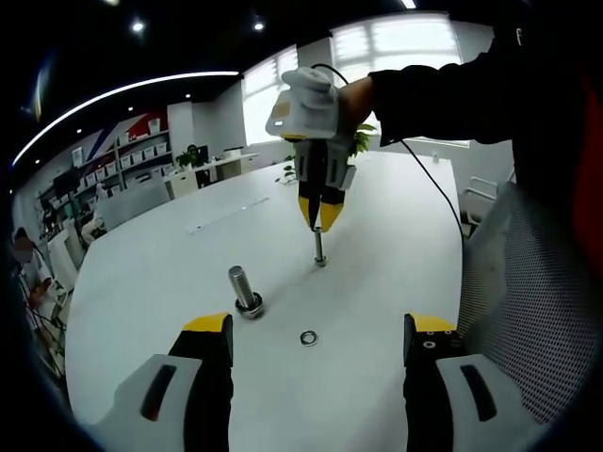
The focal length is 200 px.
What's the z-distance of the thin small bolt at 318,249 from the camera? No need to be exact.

About 30 cm.

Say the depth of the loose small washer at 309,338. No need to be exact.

Depth: 19 cm.

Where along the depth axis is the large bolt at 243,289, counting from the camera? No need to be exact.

The camera is 21 cm from the large bolt at 243,289.

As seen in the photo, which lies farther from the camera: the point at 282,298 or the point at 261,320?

The point at 282,298 is the farther one.

